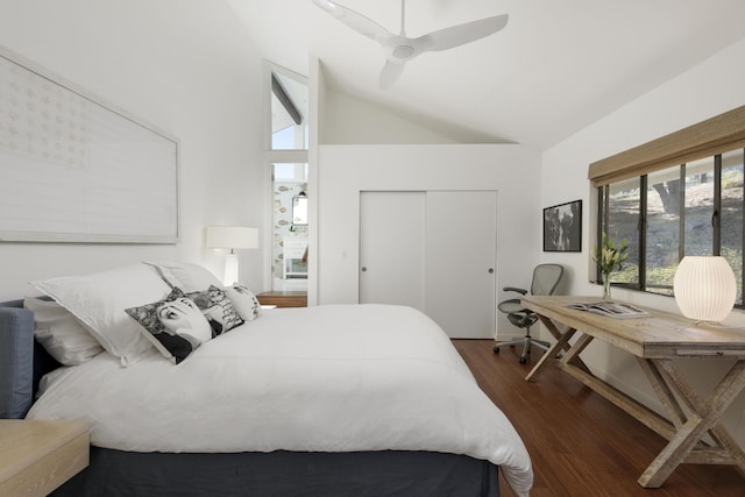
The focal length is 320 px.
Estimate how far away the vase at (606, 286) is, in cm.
245.5
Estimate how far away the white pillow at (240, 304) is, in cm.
209.2
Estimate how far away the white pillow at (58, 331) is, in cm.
139.1
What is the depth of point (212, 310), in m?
1.761
